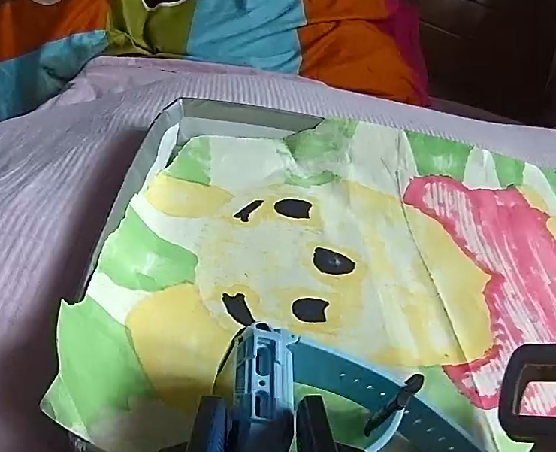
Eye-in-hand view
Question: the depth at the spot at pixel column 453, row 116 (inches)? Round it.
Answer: roughly 18 inches

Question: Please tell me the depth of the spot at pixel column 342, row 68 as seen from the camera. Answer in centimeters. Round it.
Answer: roughly 111 centimeters

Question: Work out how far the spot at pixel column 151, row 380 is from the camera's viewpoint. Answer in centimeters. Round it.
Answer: roughly 15 centimeters

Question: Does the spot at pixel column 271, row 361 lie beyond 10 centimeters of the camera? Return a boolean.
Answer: true

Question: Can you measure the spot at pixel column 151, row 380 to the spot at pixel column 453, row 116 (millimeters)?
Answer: roughly 417 millimeters

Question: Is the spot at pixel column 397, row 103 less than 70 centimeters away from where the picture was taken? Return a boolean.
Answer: true

